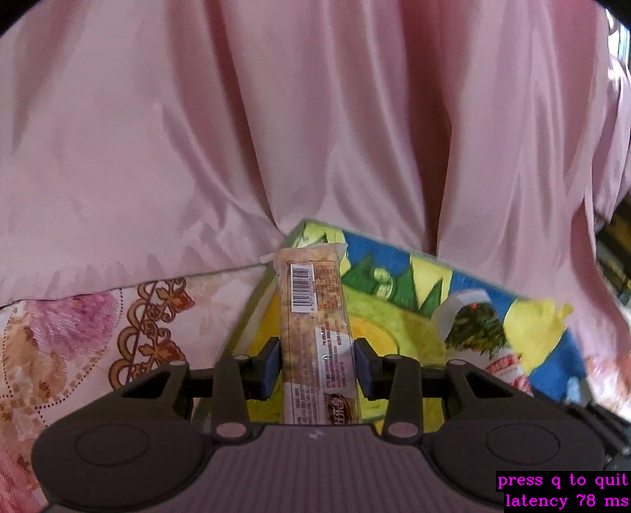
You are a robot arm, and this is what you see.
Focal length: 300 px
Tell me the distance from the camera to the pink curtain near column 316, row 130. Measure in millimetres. Approx. 284 mm
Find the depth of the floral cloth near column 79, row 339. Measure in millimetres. Approx. 150 mm
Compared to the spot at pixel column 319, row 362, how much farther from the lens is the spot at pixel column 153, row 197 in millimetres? Approx. 136 mm
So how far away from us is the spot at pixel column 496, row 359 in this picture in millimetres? Approx. 158 mm
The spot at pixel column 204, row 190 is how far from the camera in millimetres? Approx. 300 mm
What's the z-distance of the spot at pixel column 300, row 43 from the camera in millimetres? Approx. 216 mm
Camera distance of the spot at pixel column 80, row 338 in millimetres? Approx. 150 mm
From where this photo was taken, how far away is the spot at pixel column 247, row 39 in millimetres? Approx. 188 mm
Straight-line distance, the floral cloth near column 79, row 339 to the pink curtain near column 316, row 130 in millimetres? Approx. 290 mm
